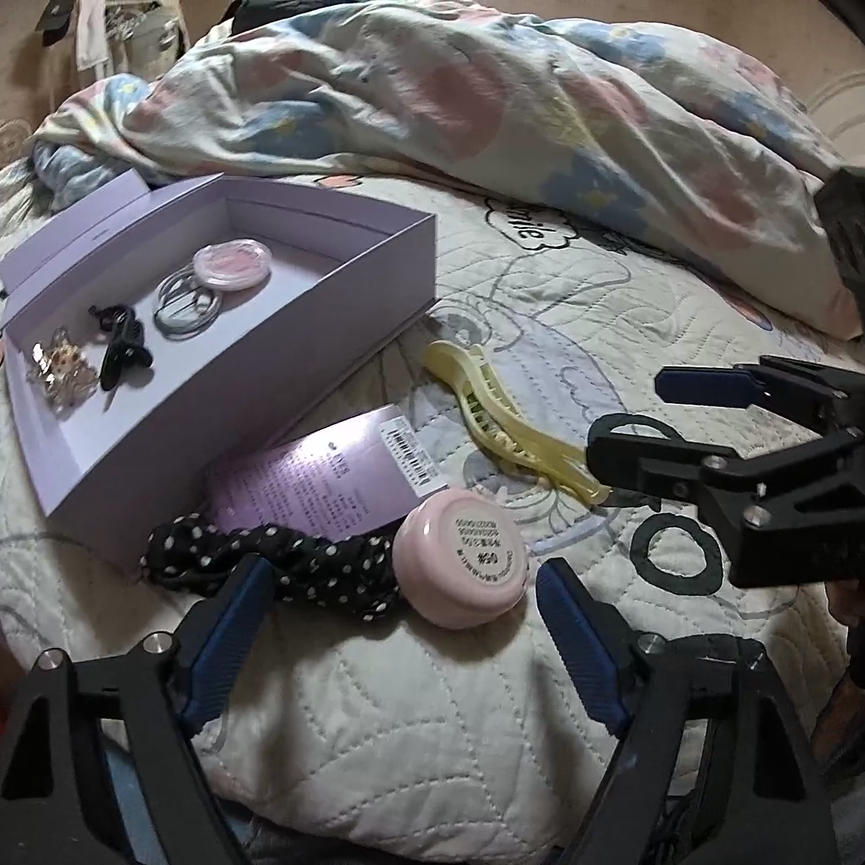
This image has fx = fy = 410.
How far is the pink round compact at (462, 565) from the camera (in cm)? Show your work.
Real size ≈ 4.6 cm
Edges: (421, 503), (497, 617)
Apparent size = √((497 − 421)² + (617 − 503)²) = 137 px
Distance from the camera = focal length × real size / apparent size = 410 × 4.6 / 137 = 13.8 cm
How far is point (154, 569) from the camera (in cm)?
10.1
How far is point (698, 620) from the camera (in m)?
0.13
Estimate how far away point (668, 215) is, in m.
0.29
